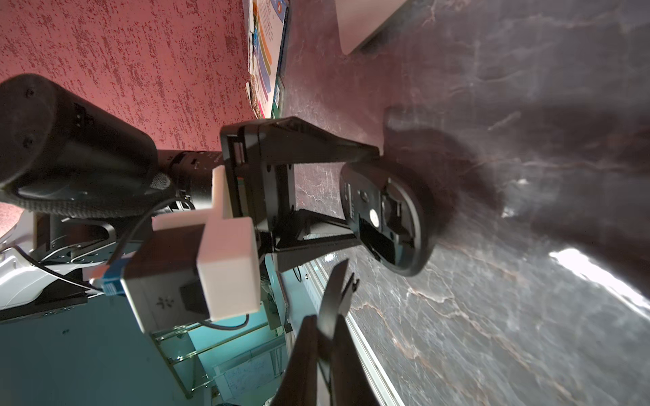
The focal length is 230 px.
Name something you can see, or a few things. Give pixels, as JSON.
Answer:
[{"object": "thin curved black mouse cover", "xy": [336, 291]}]

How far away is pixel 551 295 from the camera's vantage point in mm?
92

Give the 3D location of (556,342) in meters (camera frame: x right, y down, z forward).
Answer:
(0.097, 0.056, 0.094)

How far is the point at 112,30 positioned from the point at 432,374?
78.4 cm

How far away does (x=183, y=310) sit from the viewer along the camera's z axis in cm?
8.7

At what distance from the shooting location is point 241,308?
9.4 cm

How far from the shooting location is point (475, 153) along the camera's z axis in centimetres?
10.9

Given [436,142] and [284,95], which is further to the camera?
[284,95]

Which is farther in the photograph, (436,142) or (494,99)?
(436,142)

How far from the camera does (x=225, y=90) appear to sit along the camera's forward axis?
633mm

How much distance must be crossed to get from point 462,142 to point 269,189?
0.118 m

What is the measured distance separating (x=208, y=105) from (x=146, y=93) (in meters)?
0.138

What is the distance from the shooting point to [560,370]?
0.310 ft

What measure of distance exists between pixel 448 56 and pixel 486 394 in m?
0.173

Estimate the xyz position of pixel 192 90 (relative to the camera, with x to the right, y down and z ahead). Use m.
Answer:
(-0.341, -0.267, 0.601)

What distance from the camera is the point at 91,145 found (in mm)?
125

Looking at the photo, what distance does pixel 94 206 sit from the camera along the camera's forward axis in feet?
0.531

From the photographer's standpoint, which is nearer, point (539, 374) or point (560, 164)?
point (560, 164)
